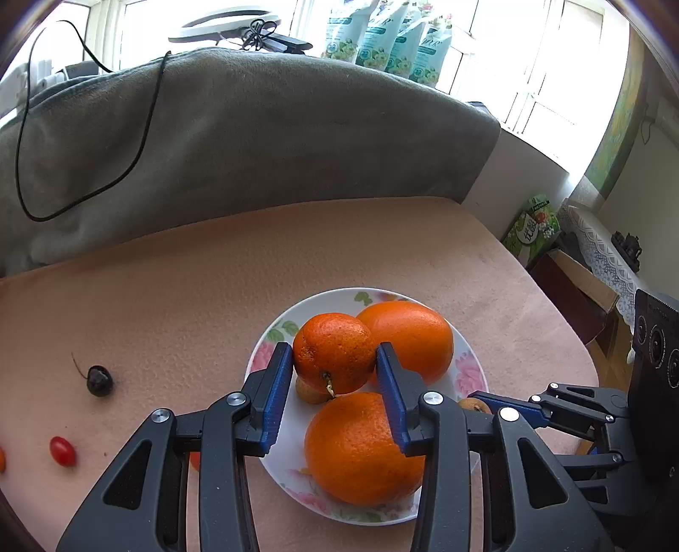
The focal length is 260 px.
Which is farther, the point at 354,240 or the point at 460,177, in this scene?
the point at 460,177

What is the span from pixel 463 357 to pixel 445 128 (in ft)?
1.00

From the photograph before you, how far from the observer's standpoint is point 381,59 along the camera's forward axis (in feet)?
1.11

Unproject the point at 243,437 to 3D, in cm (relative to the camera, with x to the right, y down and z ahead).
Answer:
(-2.7, 4.6, 6.5)

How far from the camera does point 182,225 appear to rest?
0.24 m

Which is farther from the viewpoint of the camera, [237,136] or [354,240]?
[354,240]

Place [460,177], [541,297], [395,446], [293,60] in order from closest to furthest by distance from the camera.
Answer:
[395,446], [293,60], [541,297], [460,177]

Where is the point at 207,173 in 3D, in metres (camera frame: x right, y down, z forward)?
(-0.118, -0.100, 0.206)

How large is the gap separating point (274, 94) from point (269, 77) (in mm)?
17

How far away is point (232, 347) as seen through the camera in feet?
0.63

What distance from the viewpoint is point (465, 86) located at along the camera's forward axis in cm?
100.5

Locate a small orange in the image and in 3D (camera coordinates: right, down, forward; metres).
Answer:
[334, 353], at (0.000, 0.030, 0.109)

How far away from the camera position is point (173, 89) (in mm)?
143

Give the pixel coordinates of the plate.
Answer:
(272, 336)

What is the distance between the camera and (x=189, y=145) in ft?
0.59

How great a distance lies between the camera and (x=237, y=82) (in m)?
0.16

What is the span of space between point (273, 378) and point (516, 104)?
2.12 meters

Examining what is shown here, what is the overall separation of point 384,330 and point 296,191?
199 millimetres

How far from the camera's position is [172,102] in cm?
15.0
